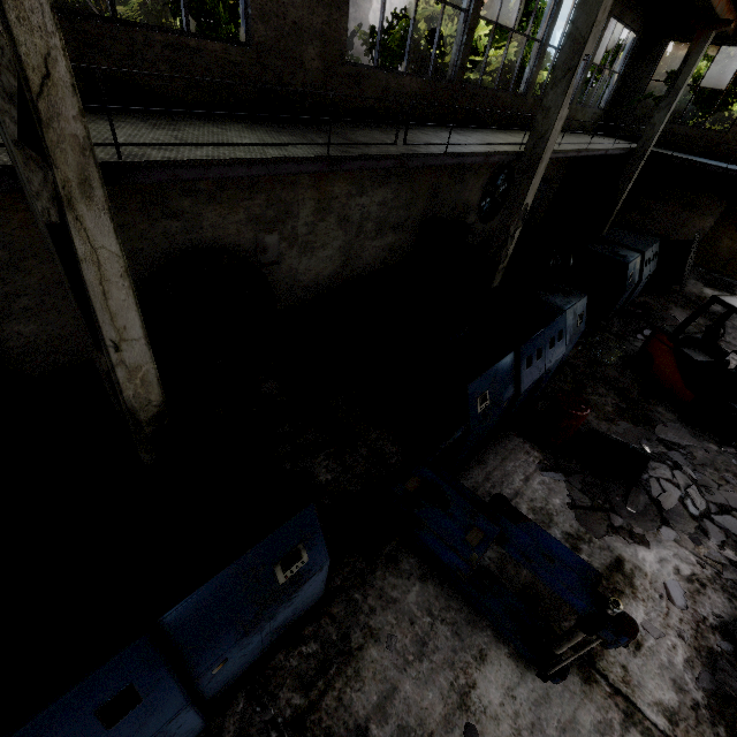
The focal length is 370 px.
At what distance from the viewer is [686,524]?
6109 mm

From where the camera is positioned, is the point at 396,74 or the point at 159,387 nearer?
the point at 159,387

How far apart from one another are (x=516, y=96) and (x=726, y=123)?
15.3 meters

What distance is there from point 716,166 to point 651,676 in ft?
57.5

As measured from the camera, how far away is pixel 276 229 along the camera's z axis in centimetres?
782

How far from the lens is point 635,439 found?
24.7 ft

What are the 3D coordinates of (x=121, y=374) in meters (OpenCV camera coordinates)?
(-2.62, 0.07, 3.91)

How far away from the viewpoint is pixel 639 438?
7551mm

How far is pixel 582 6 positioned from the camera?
681cm

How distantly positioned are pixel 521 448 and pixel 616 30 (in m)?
75.5

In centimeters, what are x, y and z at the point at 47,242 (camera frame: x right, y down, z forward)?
(-271, -107, 311)

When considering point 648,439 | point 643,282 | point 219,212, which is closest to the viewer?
point 219,212

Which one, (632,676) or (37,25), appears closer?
(37,25)

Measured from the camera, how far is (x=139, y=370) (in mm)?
4031

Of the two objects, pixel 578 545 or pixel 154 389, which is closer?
pixel 154 389

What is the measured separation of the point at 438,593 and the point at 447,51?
20.6m

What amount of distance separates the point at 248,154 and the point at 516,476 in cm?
622

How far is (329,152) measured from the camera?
5.03 m

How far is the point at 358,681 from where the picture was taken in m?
3.95

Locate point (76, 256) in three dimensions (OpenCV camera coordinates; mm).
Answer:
(-2435, -937, 3074)

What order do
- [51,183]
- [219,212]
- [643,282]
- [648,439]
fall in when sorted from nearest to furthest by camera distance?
1. [51,183]
2. [219,212]
3. [648,439]
4. [643,282]

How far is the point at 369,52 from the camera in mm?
19453

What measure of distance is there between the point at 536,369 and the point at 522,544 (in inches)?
150
